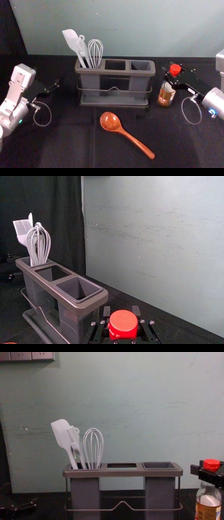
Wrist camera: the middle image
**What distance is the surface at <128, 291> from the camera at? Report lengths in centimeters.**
89.5 cm or so.

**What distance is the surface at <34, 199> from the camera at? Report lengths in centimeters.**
76.1 cm or so.

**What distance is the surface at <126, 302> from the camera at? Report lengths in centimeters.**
46.7 cm or so.

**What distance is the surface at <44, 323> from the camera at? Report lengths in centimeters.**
34.0 cm or so.

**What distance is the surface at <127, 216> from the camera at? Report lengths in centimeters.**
75.9 cm or so.

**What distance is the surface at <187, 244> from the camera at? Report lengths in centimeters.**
61.7 cm or so.

